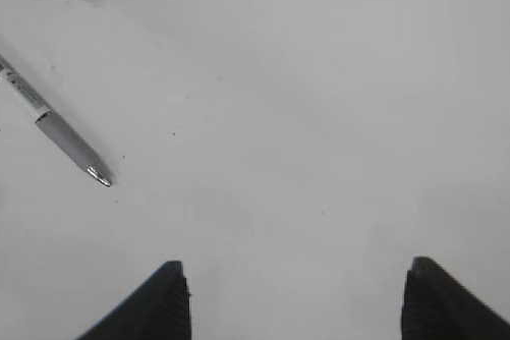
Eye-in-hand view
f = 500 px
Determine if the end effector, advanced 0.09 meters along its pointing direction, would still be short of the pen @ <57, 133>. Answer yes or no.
Yes.
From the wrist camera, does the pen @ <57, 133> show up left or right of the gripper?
Left.
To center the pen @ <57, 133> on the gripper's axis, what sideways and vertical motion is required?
Left 0.137 meters, down 0.031 meters.
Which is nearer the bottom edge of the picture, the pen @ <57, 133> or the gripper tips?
The gripper tips.
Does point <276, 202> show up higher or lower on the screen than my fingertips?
Higher.
